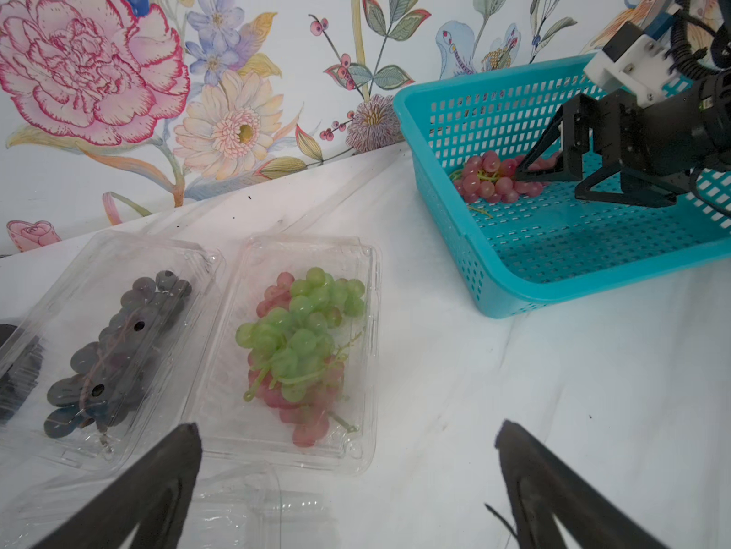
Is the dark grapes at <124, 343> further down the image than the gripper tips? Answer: No.
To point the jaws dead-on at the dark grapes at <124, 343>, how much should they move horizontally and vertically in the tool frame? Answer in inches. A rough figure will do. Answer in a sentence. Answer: You'd move 7 inches left and 3 inches down.
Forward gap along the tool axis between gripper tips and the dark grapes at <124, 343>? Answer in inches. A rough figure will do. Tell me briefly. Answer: 5 inches forward.
